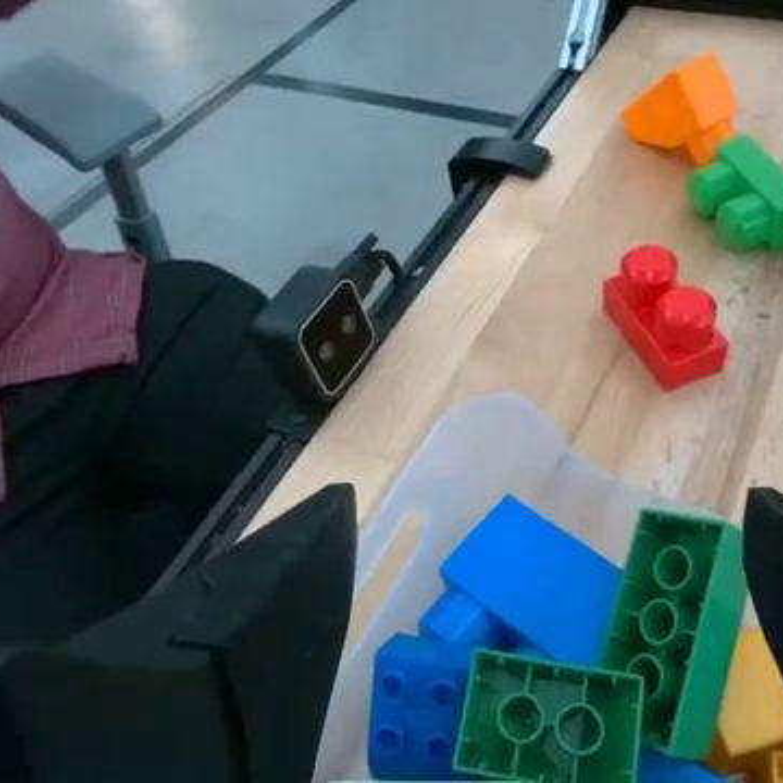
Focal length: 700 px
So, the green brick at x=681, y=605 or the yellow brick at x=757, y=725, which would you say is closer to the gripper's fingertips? green brick
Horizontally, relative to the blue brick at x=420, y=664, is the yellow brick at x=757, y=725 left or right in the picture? right
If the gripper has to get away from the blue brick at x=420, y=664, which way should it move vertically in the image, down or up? up
